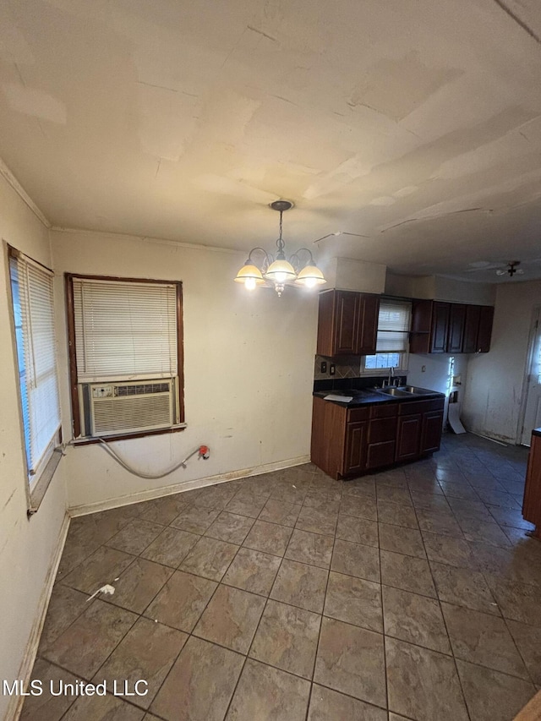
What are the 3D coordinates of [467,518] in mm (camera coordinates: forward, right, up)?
(2625, 1783, -1428)

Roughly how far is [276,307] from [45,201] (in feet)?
6.91

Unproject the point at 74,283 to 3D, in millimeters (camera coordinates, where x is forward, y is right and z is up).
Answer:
(2391, -1610, 633)

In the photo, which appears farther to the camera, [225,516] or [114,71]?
[225,516]

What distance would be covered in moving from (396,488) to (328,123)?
3253 mm

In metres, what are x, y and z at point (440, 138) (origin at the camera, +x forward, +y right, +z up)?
(1.15, 0.68, 0.88)

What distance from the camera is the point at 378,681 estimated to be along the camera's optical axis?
1416 mm

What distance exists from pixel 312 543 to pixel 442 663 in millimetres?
991

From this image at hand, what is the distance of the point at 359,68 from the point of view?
861 millimetres

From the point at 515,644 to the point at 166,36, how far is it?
302 cm

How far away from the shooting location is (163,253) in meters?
2.68

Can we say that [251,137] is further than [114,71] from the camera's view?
Yes

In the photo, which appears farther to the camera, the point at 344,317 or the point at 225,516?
the point at 344,317

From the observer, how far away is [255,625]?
1.67 metres

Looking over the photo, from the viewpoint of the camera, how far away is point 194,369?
116 inches

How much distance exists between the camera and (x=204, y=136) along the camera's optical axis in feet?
3.91

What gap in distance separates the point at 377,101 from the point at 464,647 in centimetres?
259

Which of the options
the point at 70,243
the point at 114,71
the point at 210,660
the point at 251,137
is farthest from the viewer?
the point at 70,243

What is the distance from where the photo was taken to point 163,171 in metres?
1.47

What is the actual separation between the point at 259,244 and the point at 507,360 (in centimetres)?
431

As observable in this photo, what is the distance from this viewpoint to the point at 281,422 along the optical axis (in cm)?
349

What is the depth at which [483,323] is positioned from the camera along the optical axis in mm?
4570

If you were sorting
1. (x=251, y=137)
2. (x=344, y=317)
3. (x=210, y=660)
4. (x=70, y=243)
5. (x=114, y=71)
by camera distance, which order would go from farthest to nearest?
(x=344, y=317), (x=70, y=243), (x=210, y=660), (x=251, y=137), (x=114, y=71)
